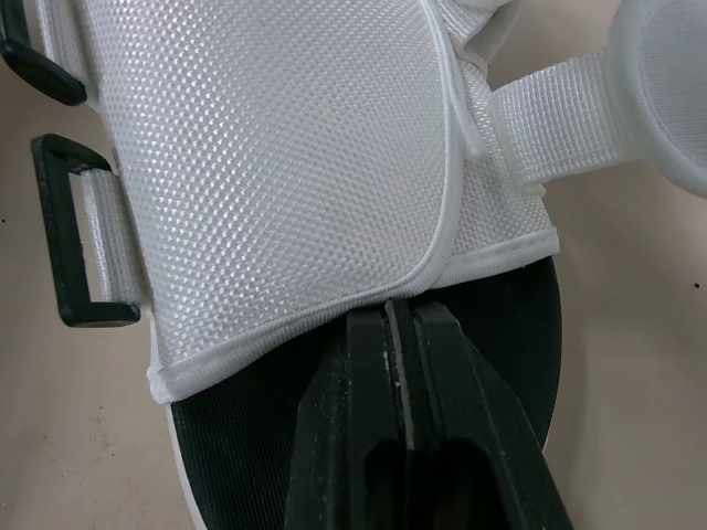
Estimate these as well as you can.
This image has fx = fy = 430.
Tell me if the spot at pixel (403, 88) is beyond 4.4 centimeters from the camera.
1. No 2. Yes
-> 2. Yes
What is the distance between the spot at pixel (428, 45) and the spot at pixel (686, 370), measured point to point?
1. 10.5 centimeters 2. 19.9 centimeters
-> 1. 10.5 centimeters
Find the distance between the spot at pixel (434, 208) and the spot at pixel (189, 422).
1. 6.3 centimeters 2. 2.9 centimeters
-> 1. 6.3 centimeters
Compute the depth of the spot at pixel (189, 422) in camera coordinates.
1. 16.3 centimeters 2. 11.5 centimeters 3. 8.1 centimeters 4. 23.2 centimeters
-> 3. 8.1 centimeters
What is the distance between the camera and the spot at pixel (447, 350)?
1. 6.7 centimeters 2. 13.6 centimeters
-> 1. 6.7 centimeters
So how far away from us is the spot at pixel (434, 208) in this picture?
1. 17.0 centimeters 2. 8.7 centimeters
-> 2. 8.7 centimeters
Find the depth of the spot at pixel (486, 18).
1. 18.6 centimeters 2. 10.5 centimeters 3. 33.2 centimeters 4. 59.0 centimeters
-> 2. 10.5 centimeters
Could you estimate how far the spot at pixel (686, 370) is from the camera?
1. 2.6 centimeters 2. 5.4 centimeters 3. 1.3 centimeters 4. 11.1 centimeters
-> 4. 11.1 centimeters
